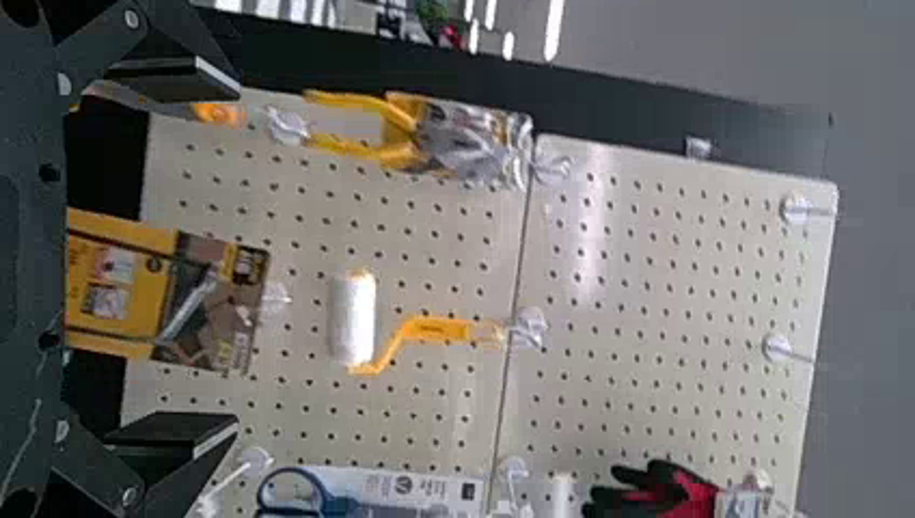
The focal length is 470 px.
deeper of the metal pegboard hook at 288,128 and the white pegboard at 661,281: the white pegboard
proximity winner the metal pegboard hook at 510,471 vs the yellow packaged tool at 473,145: the yellow packaged tool
